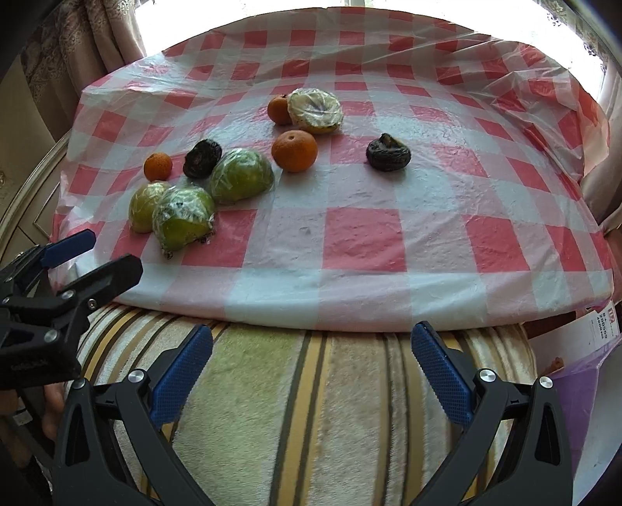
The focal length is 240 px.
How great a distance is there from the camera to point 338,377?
113 millimetres

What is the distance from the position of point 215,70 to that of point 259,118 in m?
0.29

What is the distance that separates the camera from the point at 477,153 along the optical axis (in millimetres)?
213

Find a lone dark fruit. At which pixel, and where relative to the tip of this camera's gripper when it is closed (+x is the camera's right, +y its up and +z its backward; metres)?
[388, 153], offset (0.064, 0.127, -0.057)

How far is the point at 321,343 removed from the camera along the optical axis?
0.13 m

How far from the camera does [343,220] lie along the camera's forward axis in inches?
6.94

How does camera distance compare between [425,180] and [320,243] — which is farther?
[425,180]

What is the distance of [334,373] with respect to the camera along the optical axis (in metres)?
0.12

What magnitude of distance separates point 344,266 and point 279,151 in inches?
4.56

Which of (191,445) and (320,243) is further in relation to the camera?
(320,243)

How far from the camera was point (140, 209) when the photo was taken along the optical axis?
185 millimetres

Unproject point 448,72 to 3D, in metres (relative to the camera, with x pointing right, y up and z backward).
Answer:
(0.291, 0.398, -0.335)

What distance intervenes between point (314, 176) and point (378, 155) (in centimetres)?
6.0

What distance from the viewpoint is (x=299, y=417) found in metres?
0.10

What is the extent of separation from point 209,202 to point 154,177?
0.407 ft

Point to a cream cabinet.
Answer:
(31, 202)

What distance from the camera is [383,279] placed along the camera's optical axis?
0.481 feet

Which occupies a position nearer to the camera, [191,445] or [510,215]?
[191,445]

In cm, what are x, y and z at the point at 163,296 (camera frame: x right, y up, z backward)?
(-11.1, -2.9, -15.2)

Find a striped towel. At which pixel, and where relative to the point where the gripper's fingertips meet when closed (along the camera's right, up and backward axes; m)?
(311, 409), offset (-0.002, -0.037, 0.029)

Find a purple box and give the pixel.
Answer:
[575,382]
